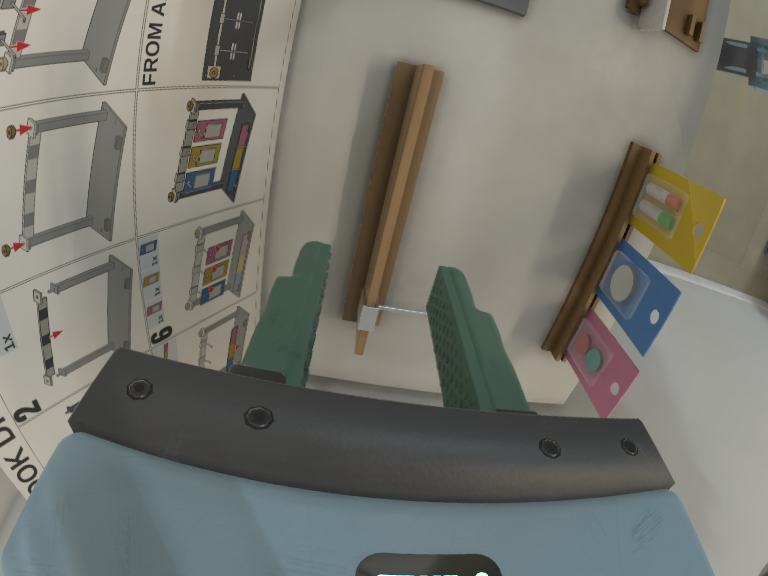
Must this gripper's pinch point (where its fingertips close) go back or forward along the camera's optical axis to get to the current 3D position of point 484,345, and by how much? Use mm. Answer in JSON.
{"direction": "back", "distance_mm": 44}

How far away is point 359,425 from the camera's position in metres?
0.06

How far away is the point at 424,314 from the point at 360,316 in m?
0.07

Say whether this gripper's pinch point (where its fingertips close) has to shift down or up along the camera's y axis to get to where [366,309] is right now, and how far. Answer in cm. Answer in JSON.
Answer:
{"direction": "down", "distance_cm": 2.3}

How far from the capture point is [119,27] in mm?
153

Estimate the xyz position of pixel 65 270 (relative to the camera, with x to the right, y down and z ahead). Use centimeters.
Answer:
(-19.9, -1.1, 19.1)

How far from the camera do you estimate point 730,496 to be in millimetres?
391

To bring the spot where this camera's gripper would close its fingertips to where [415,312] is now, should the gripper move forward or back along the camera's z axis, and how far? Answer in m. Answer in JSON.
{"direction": "forward", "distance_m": 0.219}

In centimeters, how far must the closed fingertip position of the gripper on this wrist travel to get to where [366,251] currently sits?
22.4

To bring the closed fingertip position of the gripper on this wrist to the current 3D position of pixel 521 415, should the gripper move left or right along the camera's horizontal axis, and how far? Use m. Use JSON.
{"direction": "right", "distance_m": 0.027}

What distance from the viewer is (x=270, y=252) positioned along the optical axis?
38.1 cm

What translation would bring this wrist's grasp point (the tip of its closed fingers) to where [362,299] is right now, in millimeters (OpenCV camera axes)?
(-18, 15, 198)

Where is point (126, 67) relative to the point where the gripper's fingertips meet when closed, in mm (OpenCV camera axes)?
(-149, -124, 19)

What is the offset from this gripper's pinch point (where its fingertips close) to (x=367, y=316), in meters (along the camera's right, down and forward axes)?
(-0.013, 0.029, 0.193)

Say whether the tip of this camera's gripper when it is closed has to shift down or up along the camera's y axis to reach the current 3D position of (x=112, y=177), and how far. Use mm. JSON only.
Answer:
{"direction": "up", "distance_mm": 64}

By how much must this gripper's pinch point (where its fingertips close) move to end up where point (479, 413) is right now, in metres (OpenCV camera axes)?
(0.019, 0.027, -0.085)

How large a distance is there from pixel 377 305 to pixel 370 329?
24 millimetres

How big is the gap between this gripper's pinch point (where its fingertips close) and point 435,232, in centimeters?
23.2

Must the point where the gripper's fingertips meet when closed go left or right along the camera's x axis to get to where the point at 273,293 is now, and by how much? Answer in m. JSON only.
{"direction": "left", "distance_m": 0.030}

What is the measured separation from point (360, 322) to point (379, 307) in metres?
0.03
